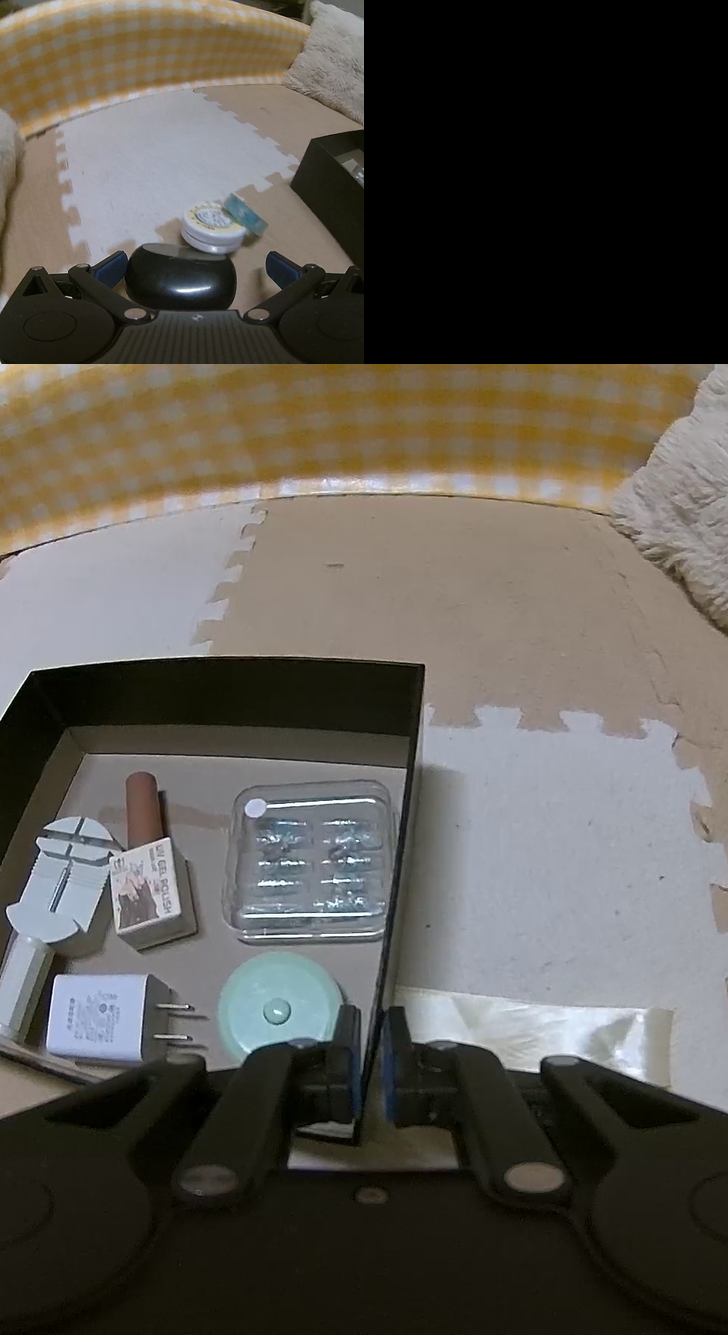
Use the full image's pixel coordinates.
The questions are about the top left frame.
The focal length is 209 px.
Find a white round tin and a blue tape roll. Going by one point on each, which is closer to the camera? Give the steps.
White round tin: pixel (214, 225), depth ~ 14.8 cm
Blue tape roll: pixel (243, 214), depth ~ 17.8 cm
Depths: 14.8 < 17.8
Closer: white round tin
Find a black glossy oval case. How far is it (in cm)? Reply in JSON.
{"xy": [181, 275], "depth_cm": 11.8}
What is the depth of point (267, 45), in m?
0.39
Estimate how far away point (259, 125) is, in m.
0.33
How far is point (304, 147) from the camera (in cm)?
30.3
